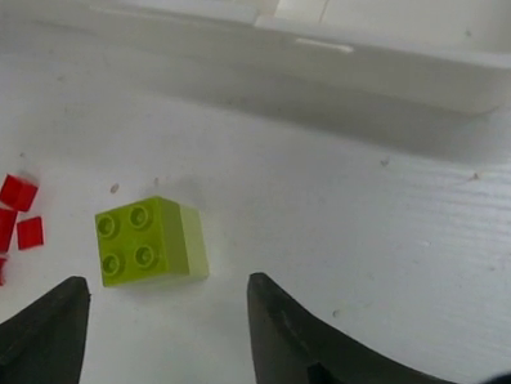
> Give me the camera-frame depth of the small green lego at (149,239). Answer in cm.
20.1 centimetres
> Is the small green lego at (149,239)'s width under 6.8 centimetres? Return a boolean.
True
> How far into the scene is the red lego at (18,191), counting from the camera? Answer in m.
0.276 metres
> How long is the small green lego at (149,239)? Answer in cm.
4.7 centimetres
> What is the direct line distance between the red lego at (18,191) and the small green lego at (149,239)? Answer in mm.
109 millimetres
